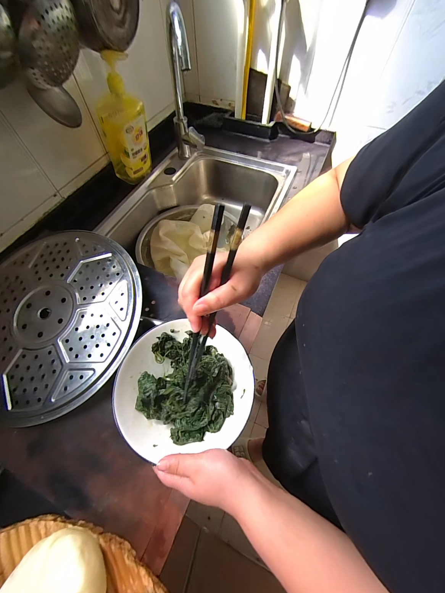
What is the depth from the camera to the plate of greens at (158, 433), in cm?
33.2
